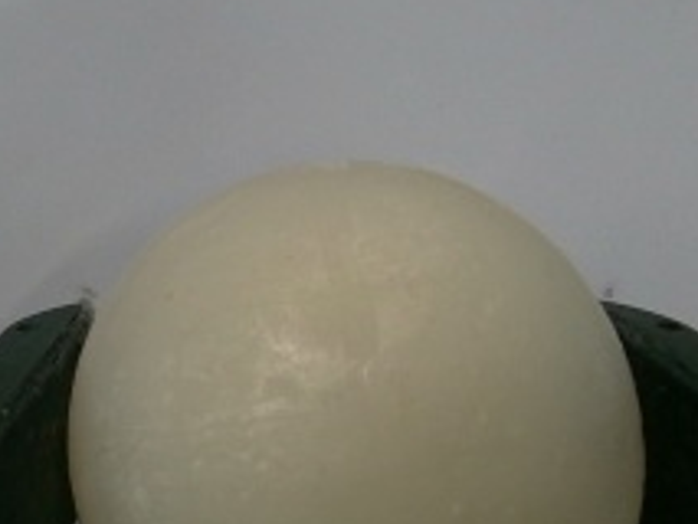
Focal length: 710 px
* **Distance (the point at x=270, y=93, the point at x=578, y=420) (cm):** 8
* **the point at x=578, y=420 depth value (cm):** 7
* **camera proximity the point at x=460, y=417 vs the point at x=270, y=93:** point at x=460, y=417
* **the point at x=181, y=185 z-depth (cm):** 12
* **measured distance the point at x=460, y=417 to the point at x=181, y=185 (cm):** 7
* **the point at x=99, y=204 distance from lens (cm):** 12
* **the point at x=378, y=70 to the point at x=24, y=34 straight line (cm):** 7
